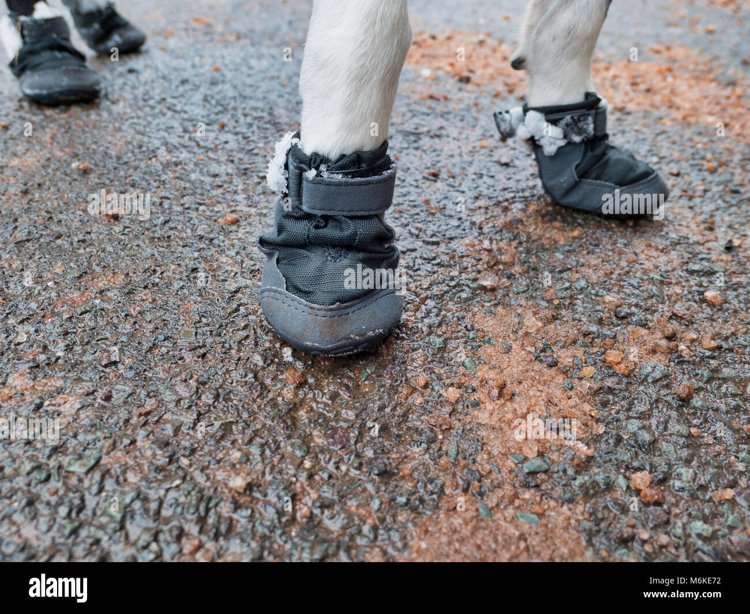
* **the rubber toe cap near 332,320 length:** 6.5 cm
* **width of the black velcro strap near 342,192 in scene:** 1.9 cm
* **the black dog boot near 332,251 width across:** 6.6 cm
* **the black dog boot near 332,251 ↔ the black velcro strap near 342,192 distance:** 3.1 cm
